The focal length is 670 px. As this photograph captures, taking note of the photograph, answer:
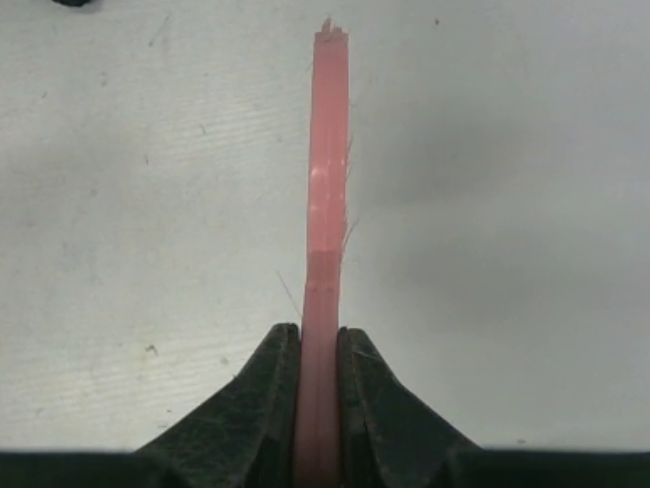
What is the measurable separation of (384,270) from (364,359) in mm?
291

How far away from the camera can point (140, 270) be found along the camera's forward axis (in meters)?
0.405

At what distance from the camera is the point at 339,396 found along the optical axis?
0.372 feet

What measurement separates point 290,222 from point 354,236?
0.130 feet

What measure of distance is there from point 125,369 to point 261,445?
1.169 feet

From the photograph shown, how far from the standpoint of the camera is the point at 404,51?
1.289ft

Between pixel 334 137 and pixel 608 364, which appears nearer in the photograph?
pixel 334 137

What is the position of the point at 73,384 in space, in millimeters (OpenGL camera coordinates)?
(-157, -88, -412)

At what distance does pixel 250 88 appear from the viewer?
0.395 metres

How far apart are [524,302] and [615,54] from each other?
0.517ft

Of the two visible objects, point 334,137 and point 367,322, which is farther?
point 367,322

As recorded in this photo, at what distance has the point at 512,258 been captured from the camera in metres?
0.404

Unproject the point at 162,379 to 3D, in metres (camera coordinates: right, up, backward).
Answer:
(-0.101, -0.084, -0.412)

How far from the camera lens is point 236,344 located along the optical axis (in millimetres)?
410

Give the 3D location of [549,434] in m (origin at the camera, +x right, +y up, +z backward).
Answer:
(0.142, -0.121, -0.415)

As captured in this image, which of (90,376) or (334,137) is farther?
(90,376)

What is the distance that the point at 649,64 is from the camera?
394 mm

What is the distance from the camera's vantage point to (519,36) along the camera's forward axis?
39.2cm

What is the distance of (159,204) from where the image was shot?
0.402 meters

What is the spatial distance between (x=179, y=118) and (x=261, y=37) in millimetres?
68

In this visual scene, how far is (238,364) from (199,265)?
6.6 cm
